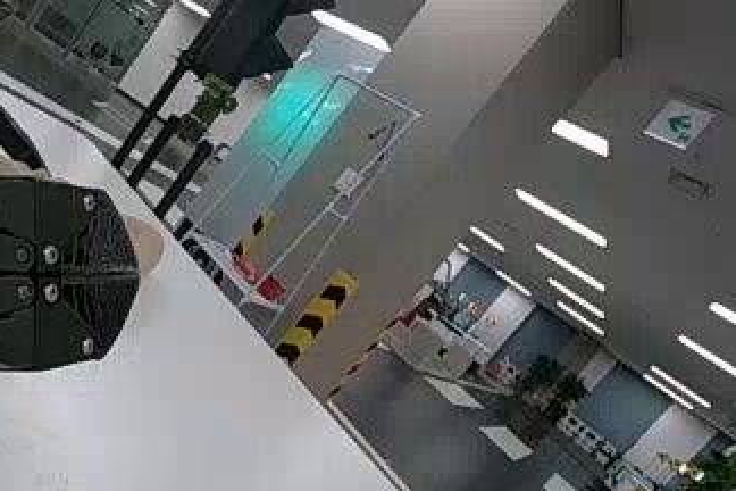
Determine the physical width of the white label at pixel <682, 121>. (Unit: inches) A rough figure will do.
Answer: 9
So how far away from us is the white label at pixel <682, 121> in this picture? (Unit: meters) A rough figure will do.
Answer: 2.66
